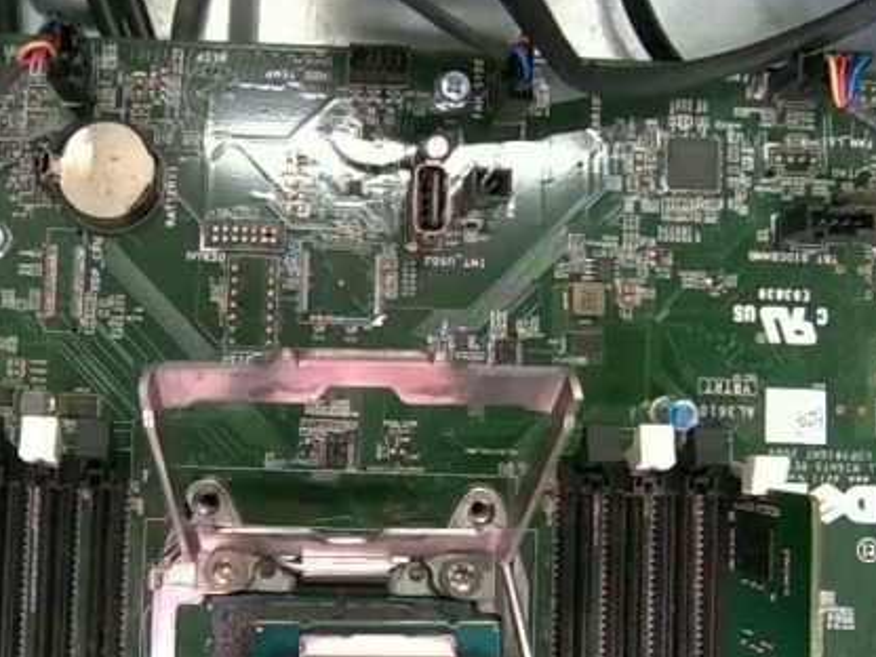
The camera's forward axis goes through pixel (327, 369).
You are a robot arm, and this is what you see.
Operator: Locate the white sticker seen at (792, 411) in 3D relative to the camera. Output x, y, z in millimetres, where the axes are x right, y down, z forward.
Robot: [98, 9, 175]
